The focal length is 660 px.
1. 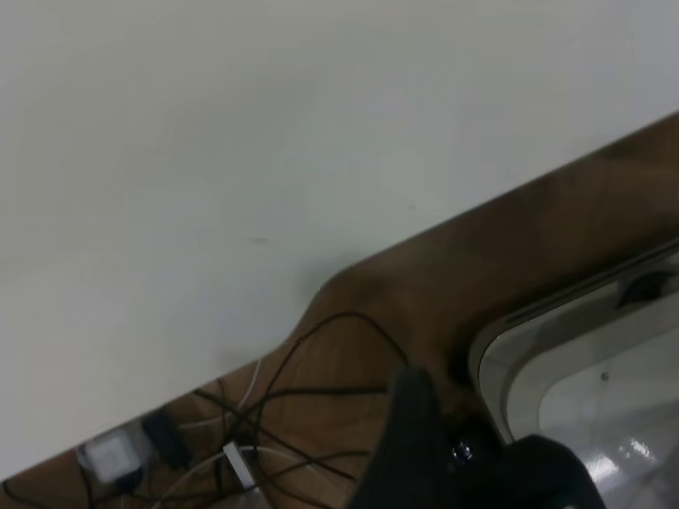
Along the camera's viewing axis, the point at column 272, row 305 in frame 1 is 346 mm out.
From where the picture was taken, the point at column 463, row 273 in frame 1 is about 1212 mm away.
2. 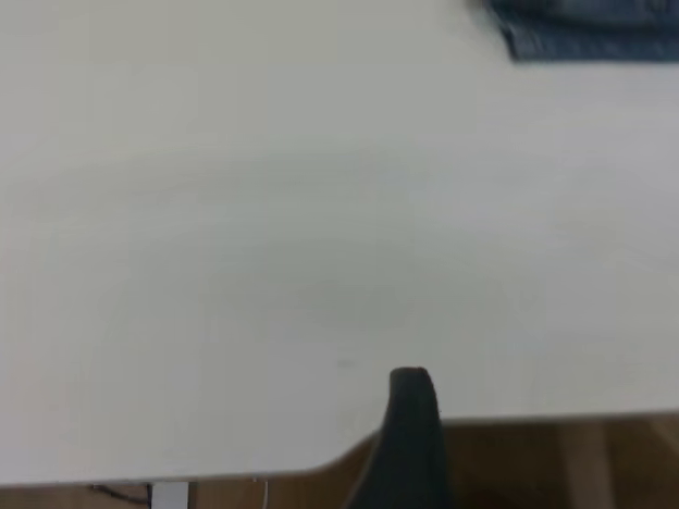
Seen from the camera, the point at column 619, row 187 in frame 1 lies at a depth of 1186 mm.
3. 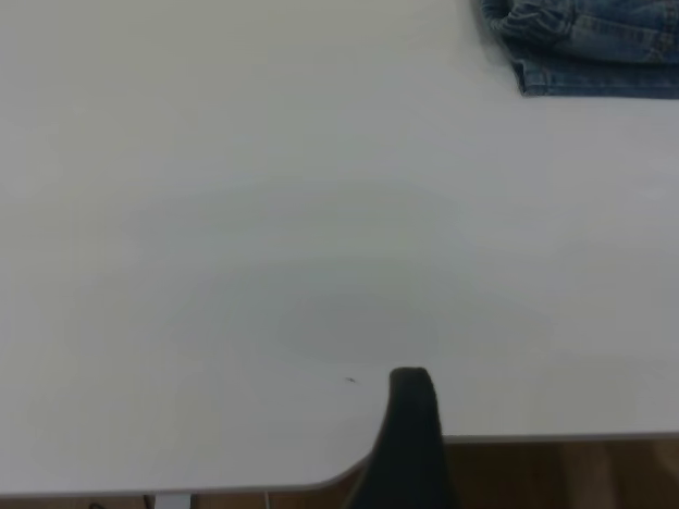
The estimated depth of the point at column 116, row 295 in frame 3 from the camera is 403 mm.
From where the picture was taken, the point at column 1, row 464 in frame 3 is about 361 mm away.
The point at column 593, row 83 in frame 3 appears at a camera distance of 463 mm.
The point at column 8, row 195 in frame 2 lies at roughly 417 mm from the camera.
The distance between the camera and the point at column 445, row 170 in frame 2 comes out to 423 mm.
